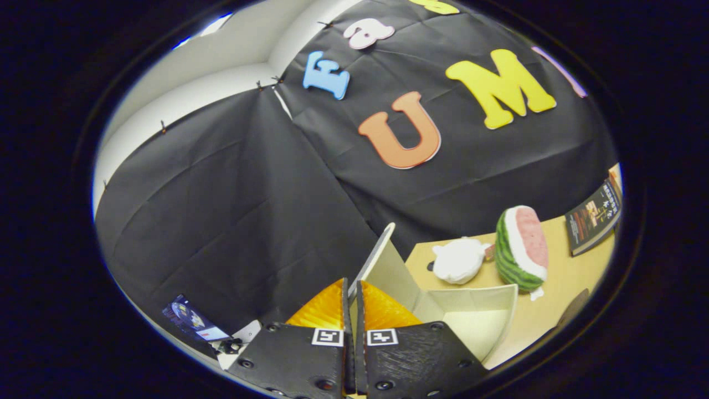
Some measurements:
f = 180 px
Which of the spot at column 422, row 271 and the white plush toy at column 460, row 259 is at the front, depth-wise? The white plush toy at column 460, row 259
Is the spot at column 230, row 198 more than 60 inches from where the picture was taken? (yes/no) No
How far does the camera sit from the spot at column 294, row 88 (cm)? 79.4 centimetres
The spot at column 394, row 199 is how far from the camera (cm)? 83.1 centimetres
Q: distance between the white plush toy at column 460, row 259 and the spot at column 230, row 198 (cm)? 89.9 centimetres
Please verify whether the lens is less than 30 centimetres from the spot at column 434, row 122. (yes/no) No
